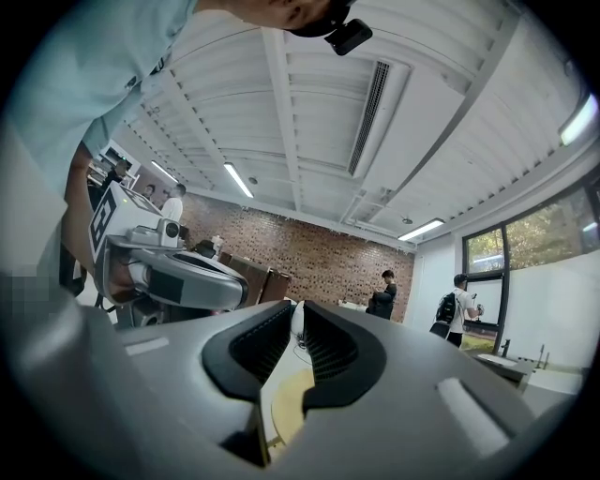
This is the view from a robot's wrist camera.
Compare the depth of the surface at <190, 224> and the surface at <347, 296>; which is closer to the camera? The surface at <347, 296>.
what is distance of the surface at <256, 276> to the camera 2.27 metres.
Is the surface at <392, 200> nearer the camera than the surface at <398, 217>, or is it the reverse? The surface at <392, 200>.
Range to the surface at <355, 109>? 1.21 metres.
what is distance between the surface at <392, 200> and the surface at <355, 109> 1.60 metres.
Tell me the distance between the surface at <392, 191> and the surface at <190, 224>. 5.66 metres.
